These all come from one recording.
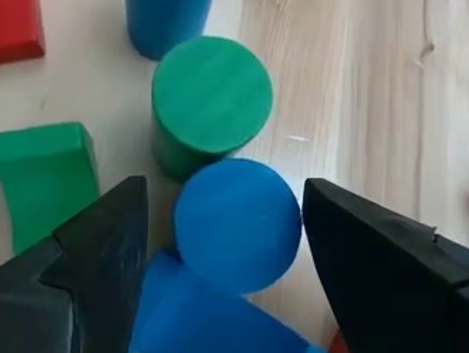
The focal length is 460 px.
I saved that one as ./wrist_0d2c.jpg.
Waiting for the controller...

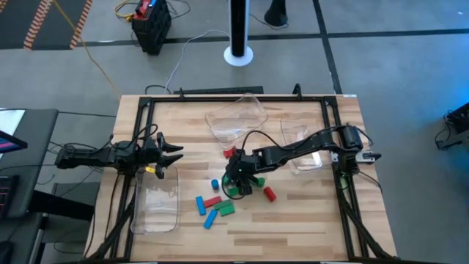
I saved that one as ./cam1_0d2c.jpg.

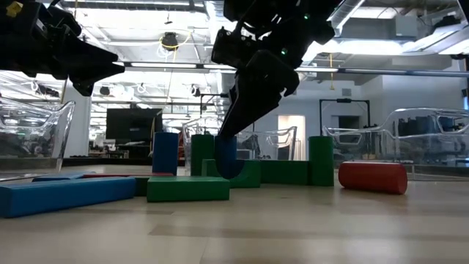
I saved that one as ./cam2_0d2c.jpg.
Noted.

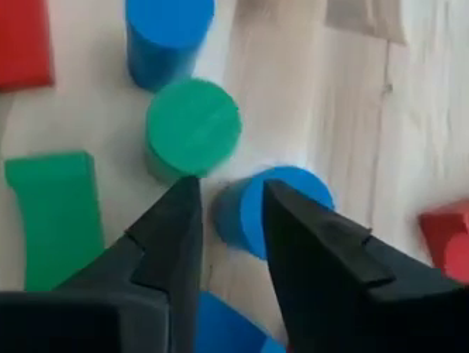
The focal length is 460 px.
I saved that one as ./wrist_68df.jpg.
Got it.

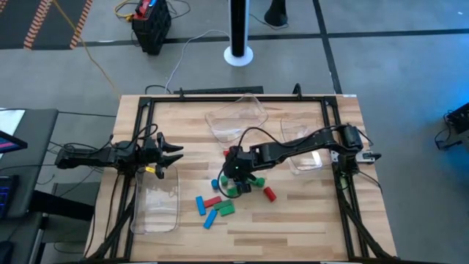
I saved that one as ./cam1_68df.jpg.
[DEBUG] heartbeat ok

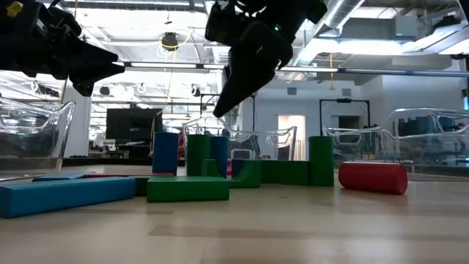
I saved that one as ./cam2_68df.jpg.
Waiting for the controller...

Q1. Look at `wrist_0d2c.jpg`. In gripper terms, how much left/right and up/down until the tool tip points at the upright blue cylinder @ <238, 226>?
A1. 1mm to the left, 3mm down.

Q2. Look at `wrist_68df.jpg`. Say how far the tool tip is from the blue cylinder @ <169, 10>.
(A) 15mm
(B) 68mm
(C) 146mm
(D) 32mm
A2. B

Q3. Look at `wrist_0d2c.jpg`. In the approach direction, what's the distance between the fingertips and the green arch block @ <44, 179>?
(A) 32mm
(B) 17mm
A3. A

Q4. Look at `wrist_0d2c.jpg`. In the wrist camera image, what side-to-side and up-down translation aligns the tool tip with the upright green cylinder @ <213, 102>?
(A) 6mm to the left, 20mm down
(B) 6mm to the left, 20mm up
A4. B

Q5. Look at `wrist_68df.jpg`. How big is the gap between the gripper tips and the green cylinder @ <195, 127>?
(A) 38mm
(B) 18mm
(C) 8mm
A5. A

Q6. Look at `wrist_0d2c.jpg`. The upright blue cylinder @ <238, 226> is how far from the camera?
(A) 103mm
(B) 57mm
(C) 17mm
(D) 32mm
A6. A

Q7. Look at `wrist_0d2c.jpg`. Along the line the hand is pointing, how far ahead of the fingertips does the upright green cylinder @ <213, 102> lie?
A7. 9mm.

